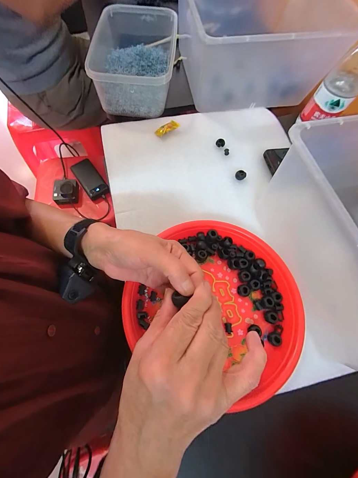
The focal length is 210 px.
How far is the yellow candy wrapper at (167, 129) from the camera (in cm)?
42.6
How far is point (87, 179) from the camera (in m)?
0.70
